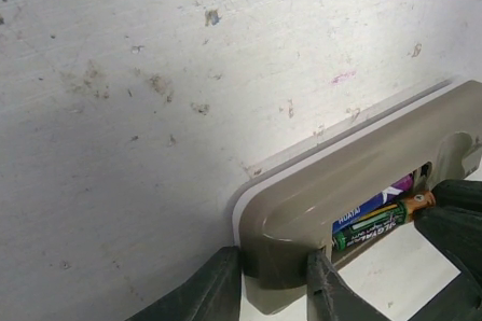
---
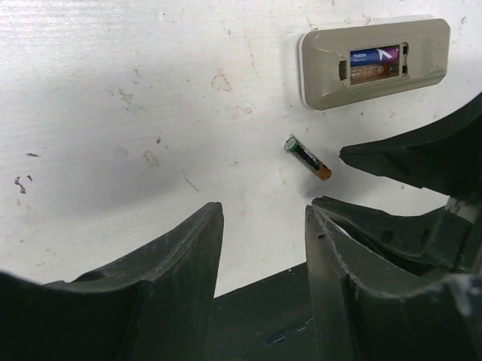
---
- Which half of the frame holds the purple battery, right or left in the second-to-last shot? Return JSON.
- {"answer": "right"}
